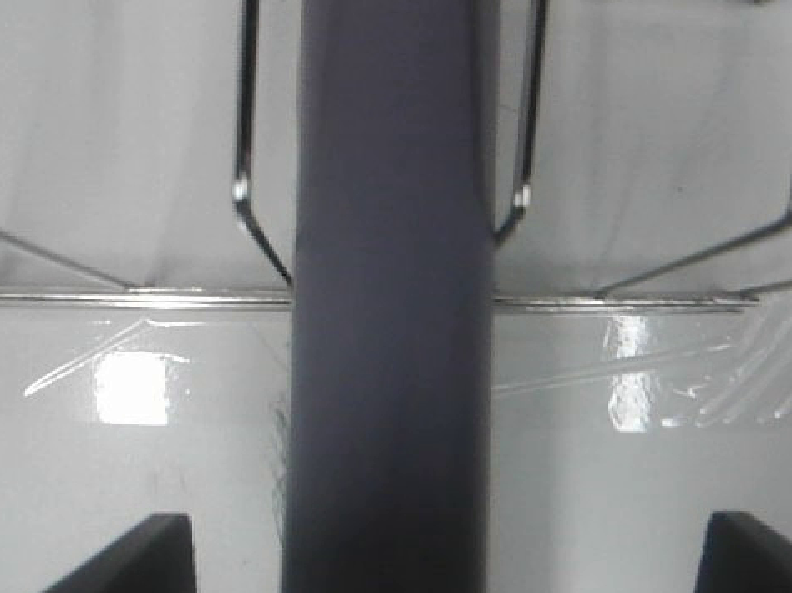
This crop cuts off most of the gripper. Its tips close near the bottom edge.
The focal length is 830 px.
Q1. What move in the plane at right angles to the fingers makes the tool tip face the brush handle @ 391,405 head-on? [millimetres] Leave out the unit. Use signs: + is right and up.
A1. (-7, 30)

